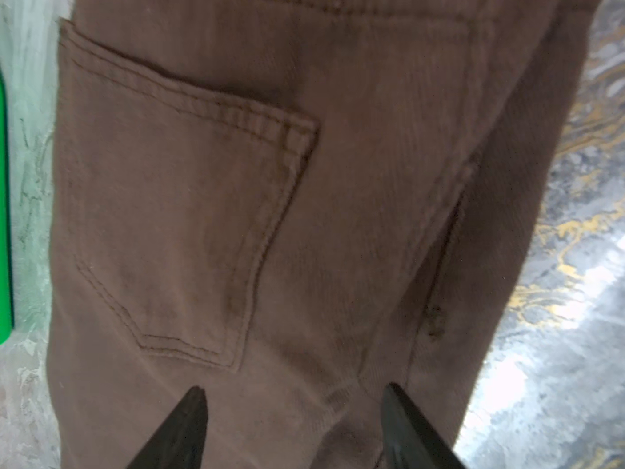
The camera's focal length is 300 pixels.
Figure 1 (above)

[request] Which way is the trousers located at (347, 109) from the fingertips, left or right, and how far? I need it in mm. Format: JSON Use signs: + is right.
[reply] {"right_mm": 16}
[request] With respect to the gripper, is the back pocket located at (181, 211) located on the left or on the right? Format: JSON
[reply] {"estimate": "left"}
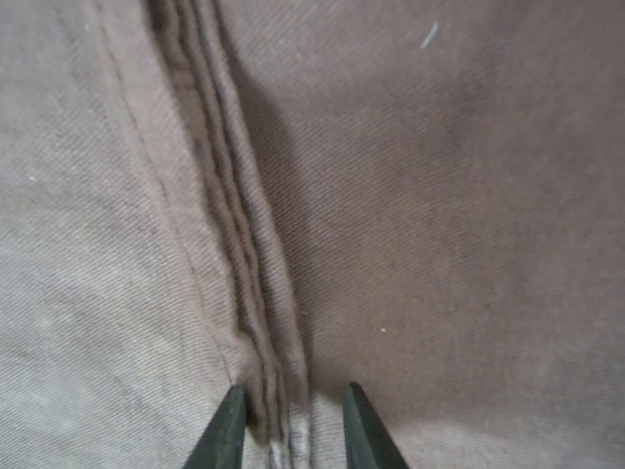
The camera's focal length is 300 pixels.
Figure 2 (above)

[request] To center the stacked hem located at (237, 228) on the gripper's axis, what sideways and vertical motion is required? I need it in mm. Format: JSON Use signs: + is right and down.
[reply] {"right_mm": -14, "down_mm": -51}
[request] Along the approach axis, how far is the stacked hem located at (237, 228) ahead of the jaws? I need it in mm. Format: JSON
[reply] {"estimate_mm": 13}
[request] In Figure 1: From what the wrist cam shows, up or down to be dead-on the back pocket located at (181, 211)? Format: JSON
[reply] {"estimate": "up"}
